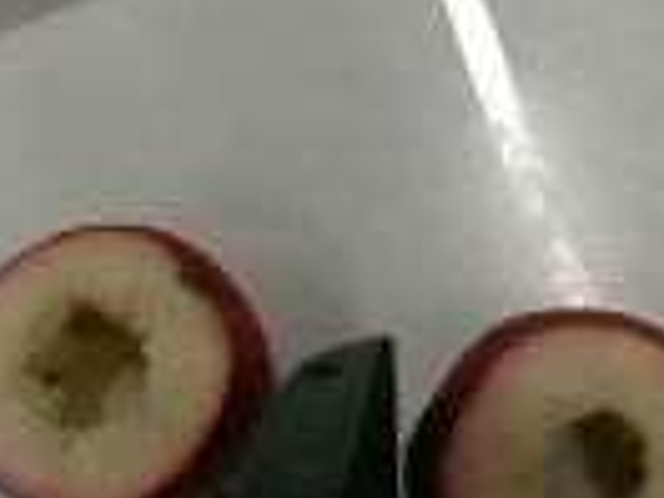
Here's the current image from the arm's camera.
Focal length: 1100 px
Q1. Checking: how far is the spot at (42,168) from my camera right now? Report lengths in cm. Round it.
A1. 13

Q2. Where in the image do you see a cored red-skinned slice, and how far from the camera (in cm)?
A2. (575,480), 9 cm

